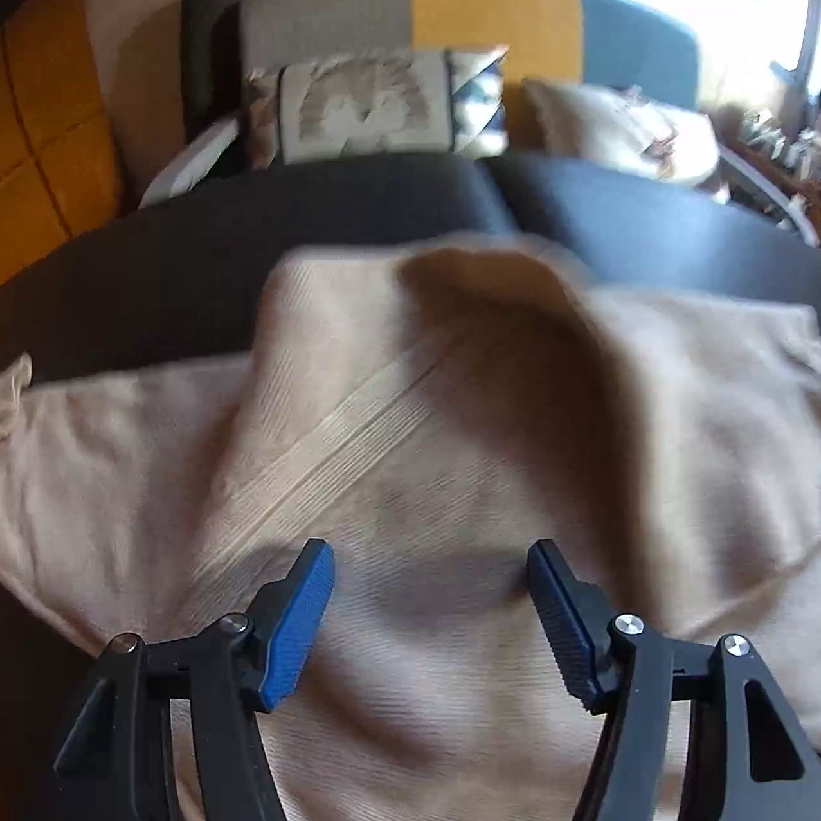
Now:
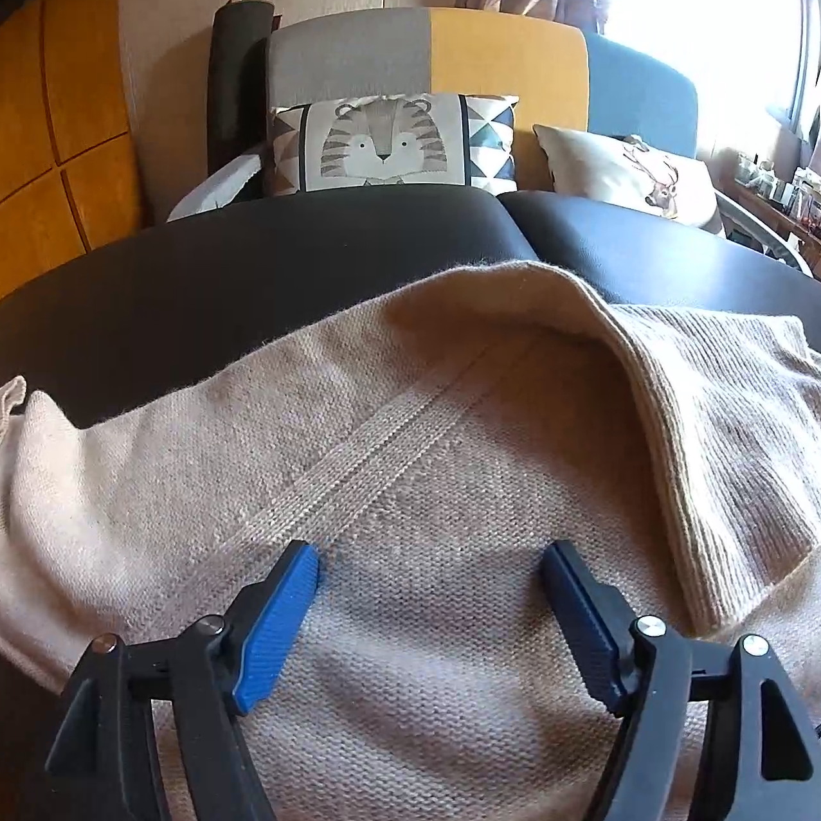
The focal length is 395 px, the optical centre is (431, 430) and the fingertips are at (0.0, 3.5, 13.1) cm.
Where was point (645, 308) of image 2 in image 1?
[632, 295]
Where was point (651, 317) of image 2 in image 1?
[639, 306]
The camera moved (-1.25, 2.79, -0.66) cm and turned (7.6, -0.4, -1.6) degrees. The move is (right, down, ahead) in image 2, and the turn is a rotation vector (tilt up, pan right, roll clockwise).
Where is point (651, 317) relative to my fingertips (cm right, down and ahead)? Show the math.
In image 1: (639, 306)
Lens distortion: too large to triangulate
Depth by eye ≈ 16.4 cm
Right of the camera ≈ 10.7 cm
Down from the camera ≈ -5.5 cm
Offset = (right, down, depth) − fingertips = (10.7, -5.5, 16.4) − (0.0, 3.5, 13.1) = (10.7, -9.0, 3.3) cm
Is that point where the fingertips would close? no
